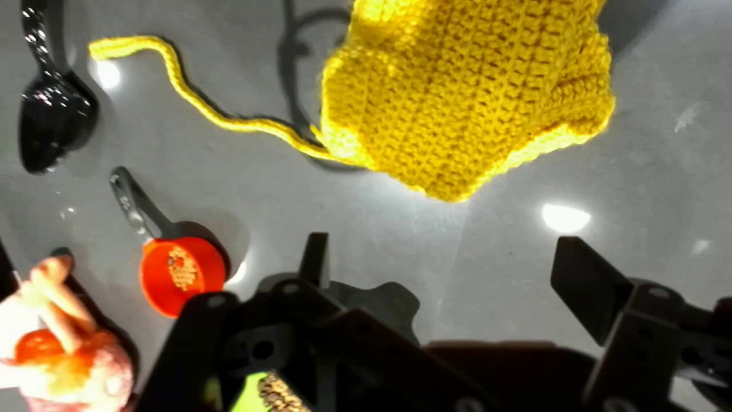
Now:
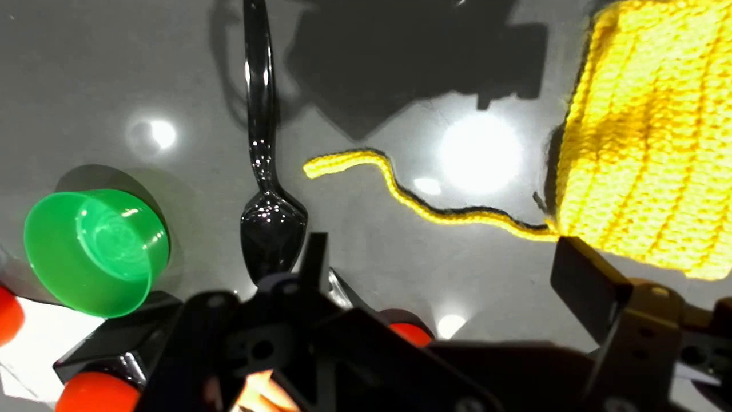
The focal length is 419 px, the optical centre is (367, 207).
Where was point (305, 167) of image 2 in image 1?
[90, 46]
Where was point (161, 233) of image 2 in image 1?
out of view
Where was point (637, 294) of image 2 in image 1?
on the gripper
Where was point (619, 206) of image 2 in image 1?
[369, 112]
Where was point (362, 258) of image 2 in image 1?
[154, 161]
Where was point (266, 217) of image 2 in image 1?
[45, 99]
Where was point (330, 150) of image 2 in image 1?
[117, 31]
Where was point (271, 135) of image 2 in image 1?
[51, 9]
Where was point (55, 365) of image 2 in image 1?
out of view
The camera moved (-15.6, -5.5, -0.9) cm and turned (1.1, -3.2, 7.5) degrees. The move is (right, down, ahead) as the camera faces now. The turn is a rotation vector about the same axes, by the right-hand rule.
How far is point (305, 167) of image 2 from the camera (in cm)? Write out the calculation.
Same point in image 1: (90, 46)
Lens distortion: small
With the camera's turn undone = (90, 46) rotated by (-1.1, 3.2, -7.5) degrees = (107, 95)
Parallax in x = 107 - 305 = -198 px
Pixels from centre = 107 - 367 = -260 px
Depth = (focal length * move right - pixels from centre * move ahead) / parallax = (419 * (-15.6) - (-260) * (-0.9)) / (-198) = (-6536.4 - 234) / (-198) = -6770.4 / (-198) = 34.2 cm
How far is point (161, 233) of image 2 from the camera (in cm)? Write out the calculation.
Same point in image 1: out of view, so can't triangulate
Estimated depth ~ 38.0 cm
